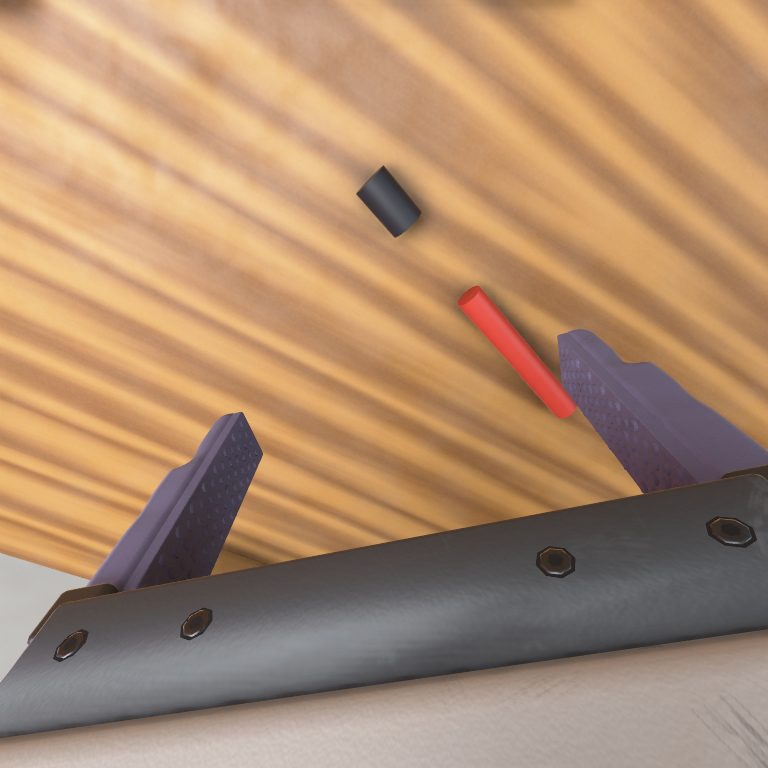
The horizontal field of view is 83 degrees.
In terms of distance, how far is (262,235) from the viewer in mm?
271

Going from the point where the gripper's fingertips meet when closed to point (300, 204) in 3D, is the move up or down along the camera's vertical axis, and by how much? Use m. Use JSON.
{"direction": "up", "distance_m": 0.114}

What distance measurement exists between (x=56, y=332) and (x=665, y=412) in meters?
0.360

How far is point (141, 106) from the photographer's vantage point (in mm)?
238

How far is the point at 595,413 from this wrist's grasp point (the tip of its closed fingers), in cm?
6.3

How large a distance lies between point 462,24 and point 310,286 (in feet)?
0.534

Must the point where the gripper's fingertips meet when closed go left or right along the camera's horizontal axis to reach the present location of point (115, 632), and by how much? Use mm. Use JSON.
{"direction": "left", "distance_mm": 45}

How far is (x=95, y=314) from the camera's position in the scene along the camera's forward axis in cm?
29.6

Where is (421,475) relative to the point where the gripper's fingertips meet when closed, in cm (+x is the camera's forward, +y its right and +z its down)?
(21.5, 2.7, 7.3)

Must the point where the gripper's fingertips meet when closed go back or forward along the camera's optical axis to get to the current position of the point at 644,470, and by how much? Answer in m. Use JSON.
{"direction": "back", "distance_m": 0.056}

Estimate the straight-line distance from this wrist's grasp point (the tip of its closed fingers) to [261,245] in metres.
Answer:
0.174

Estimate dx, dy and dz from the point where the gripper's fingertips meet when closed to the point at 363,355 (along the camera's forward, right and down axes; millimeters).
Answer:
(160, -20, -26)

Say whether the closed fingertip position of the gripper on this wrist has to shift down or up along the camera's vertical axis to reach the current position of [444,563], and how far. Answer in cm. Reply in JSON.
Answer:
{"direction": "down", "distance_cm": 1.9}

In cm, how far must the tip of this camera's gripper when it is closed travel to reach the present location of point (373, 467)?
22.1

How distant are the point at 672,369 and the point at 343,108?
0.940ft

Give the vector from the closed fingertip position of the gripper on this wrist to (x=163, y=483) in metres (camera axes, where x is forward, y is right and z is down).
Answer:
(-0.028, -0.069, 0.023)

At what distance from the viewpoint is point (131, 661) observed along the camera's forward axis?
59 mm

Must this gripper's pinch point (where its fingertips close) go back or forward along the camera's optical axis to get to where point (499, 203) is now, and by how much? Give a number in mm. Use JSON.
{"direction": "forward", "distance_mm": 111}

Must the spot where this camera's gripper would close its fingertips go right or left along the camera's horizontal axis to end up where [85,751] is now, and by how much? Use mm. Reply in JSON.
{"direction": "left", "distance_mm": 39}

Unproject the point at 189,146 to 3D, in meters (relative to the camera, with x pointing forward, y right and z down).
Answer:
(0.247, -0.111, -0.136)
